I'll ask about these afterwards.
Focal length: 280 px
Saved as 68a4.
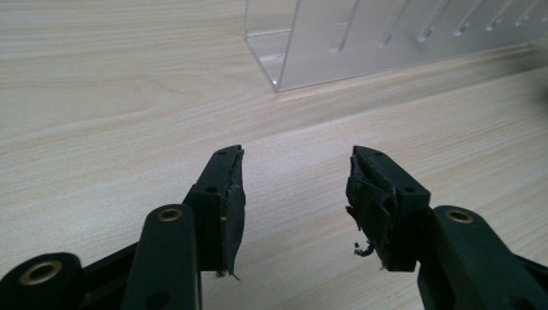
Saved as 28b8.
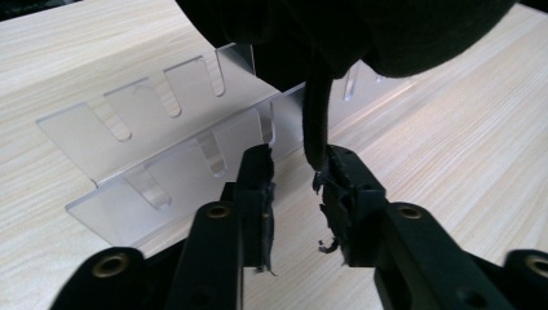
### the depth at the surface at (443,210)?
20.0 centimeters.

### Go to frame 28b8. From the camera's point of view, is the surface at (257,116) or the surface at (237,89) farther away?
The surface at (237,89).

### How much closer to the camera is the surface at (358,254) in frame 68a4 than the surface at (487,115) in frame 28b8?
11.4 centimeters.

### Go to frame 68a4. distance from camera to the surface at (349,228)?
14.9 centimeters.

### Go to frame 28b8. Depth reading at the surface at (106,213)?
13.6 centimeters.

